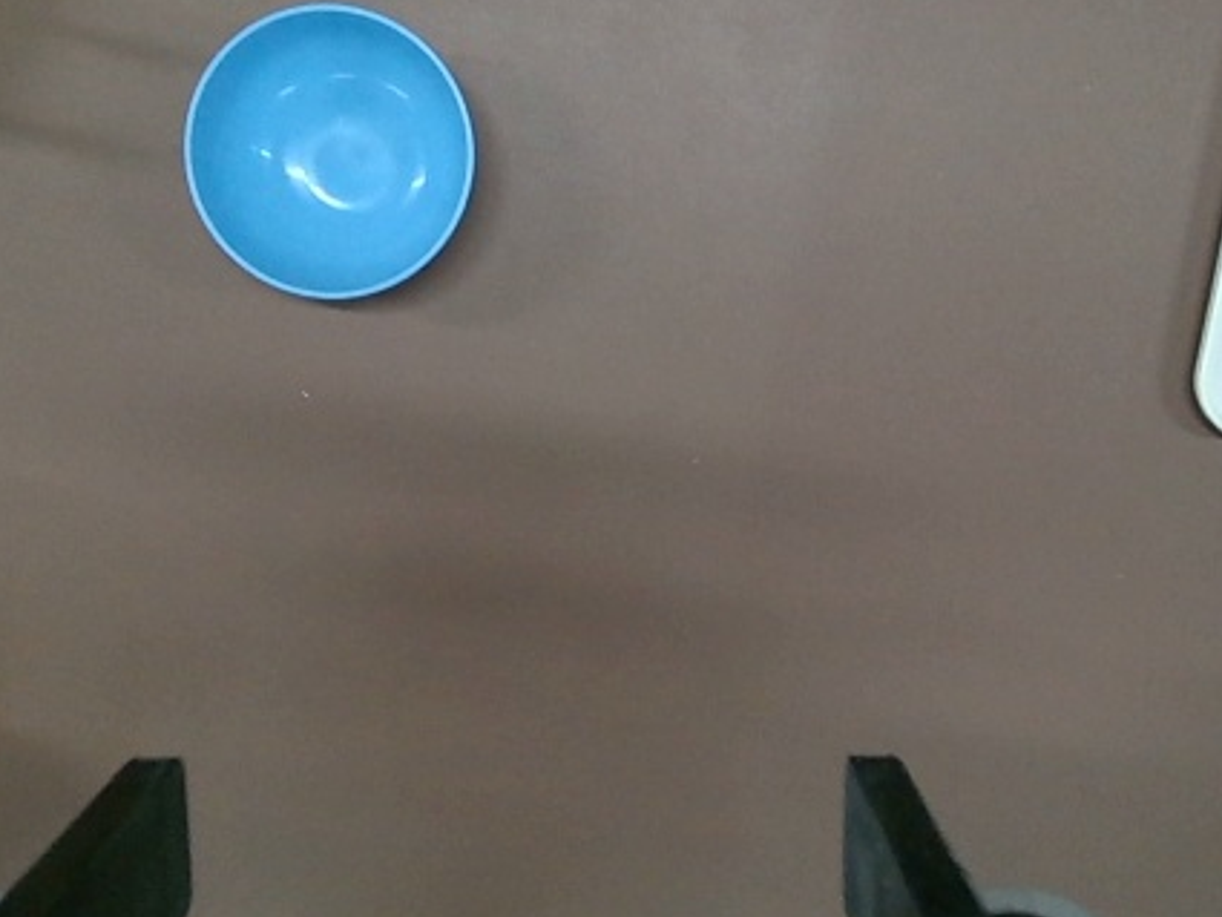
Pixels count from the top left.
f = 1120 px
What's the blue bowl located at column 332, row 150's width (cm)? Roughly is fine. Just the number.
14
Along the viewing direction, how far away is the blue bowl located at column 332, row 150 (cm)? Roughly is fine. Just the number.
55
